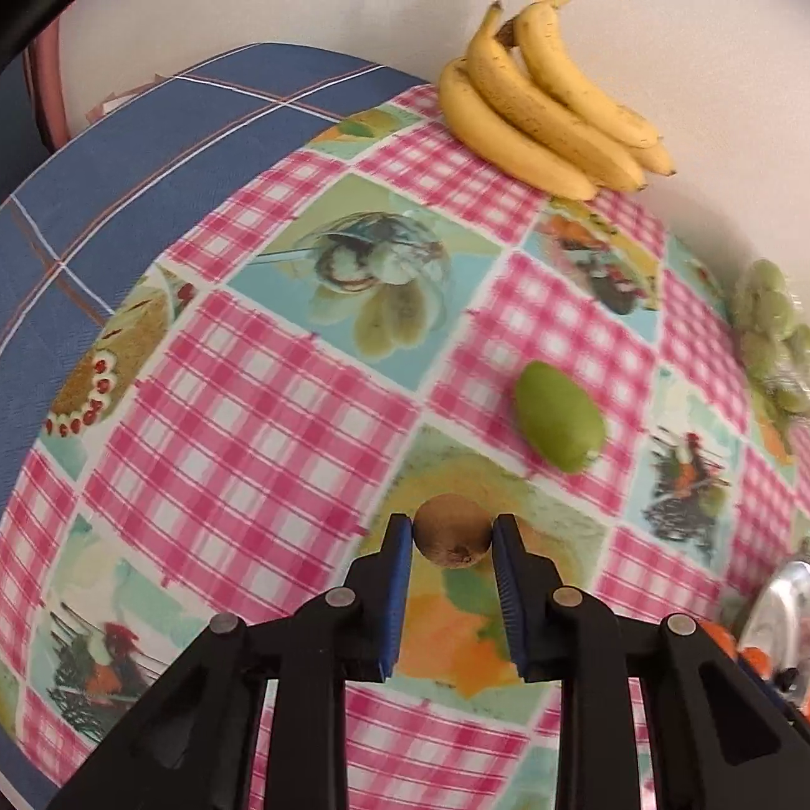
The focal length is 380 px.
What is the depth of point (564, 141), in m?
0.220
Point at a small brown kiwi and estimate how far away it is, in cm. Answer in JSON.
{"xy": [451, 529], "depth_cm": 12.0}
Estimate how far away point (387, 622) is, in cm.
7.6
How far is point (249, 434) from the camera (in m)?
0.149
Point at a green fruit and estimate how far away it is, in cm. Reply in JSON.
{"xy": [562, 423], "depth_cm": 16.3}
